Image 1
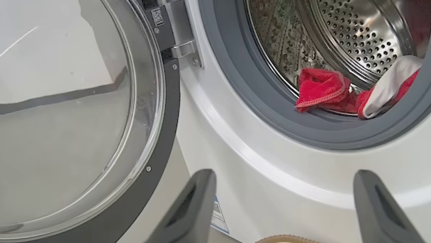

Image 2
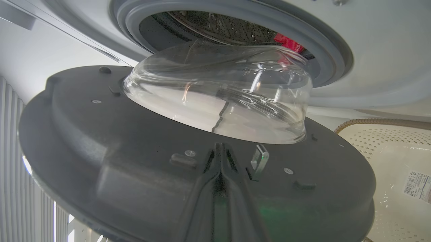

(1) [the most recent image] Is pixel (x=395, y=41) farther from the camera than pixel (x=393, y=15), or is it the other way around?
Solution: Pixel (x=395, y=41).
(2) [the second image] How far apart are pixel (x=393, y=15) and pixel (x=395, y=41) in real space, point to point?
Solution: 3.6 cm.
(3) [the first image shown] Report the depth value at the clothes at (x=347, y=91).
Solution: 50.3 cm.
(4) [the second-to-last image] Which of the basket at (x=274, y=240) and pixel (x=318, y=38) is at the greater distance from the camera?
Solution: Pixel (x=318, y=38).
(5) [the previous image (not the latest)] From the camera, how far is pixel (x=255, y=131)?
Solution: 54.4 cm.
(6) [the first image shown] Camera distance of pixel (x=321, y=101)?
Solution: 48.9 cm.
